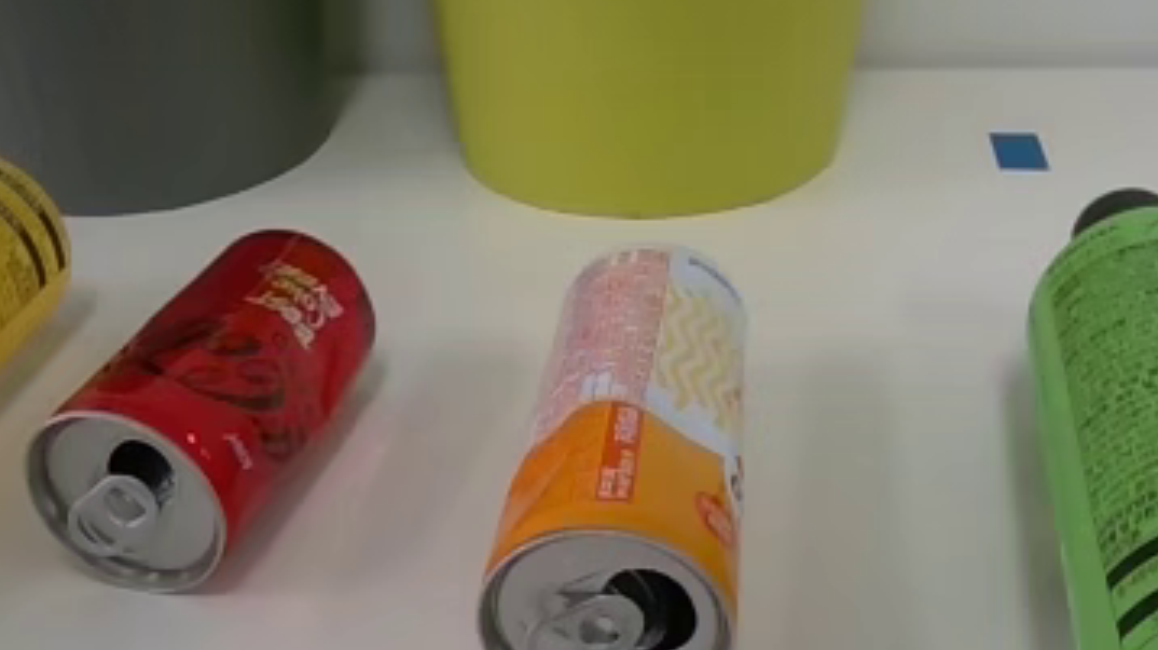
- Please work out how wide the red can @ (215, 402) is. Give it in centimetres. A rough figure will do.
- 5cm
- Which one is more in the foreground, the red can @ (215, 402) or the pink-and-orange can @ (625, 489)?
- the pink-and-orange can
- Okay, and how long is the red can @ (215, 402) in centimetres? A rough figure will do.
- 11cm
